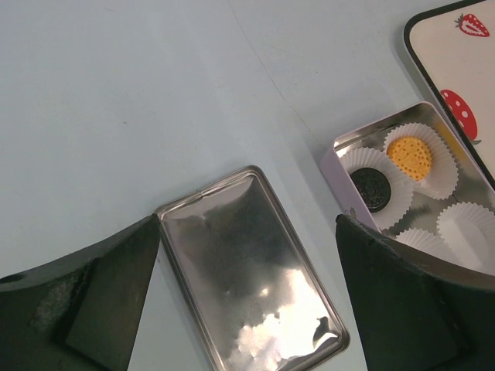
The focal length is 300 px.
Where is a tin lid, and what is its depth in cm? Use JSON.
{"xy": [449, 42], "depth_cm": 37.0}
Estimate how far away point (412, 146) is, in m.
0.309
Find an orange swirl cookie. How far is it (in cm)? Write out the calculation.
Position in the image: (410, 154)
Opposite edges: (396, 140), (429, 172)
Apparent span = sqrt((429 - 396)^2 + (172 - 140)^2) = 46 px
Real span: about 4.8 cm
Distance from the camera = focal length * real span / apparent span = 300 * 4.8 / 46 = 31.3 cm
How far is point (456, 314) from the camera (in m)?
0.063
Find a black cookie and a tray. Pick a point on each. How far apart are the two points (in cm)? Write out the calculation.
Black cookie: at (372, 185), depth: about 30.3 cm
Tray: at (261, 308), depth: about 27.7 cm
Difference across the image: about 16.0 cm
Depth difference = 30.3 - 27.7 = 2.6 cm
Distance = sqrt(difference across the image^2 + depth difference^2) = sqrt(16.0^2 + 2.6^2) = 16.2 cm
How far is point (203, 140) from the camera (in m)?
0.326
